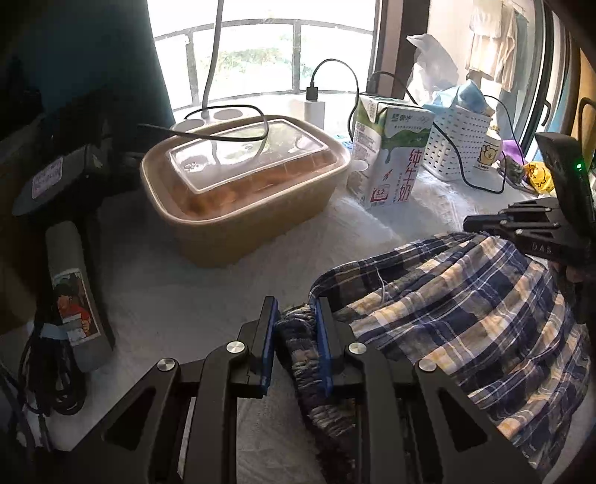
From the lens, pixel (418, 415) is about 48mm away.
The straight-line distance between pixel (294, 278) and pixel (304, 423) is 99mm.
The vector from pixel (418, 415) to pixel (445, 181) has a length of 318mm.
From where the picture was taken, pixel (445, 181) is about 267mm away.
